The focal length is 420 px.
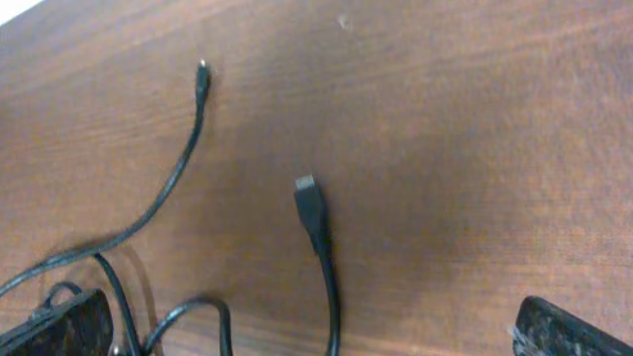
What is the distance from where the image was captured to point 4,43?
1.975 feet

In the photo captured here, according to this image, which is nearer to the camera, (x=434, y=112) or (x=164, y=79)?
(x=434, y=112)

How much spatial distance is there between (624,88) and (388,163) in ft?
0.361

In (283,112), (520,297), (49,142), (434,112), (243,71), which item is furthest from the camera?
(49,142)

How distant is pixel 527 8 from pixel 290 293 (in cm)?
19.6

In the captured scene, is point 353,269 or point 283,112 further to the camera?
point 283,112

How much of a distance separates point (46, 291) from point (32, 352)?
0.365 m

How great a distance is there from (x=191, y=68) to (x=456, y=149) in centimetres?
23.2

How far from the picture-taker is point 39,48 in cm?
52.8

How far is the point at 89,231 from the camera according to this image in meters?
0.359

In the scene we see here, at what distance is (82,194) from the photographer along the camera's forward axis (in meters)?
0.380

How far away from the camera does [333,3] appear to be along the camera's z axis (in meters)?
0.277

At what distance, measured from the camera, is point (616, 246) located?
16.4 centimetres

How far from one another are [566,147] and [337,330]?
0.455ft

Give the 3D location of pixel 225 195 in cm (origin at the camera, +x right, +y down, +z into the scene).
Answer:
(-6.2, 1.2, 28.4)

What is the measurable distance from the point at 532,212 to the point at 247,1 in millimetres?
259

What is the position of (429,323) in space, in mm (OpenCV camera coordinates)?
(52, 67, 194)

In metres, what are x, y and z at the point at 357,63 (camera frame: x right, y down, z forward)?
(0.025, -0.070, 0.254)

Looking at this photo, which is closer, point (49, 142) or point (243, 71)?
point (243, 71)

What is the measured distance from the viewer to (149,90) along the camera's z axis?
0.367 m

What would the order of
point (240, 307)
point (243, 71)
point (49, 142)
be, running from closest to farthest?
1. point (240, 307)
2. point (243, 71)
3. point (49, 142)

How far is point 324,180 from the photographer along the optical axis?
245 mm

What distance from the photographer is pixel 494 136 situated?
7.85 inches
